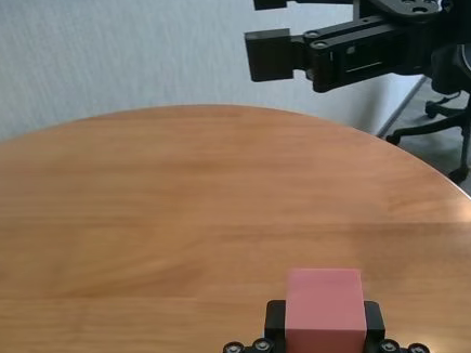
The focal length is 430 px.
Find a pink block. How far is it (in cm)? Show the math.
Position in the image: (326, 316)
Endpoints: (285, 320), (365, 320)
Span in pixels = 365 - 285 = 80 px
Actual span ≈ 2.9 cm
Depth = focal length × actual span / span in pixels = 430 × 2.9 / 80 = 15.6 cm
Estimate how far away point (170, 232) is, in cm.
35.0
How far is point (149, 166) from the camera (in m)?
0.430
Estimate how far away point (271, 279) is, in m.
0.308
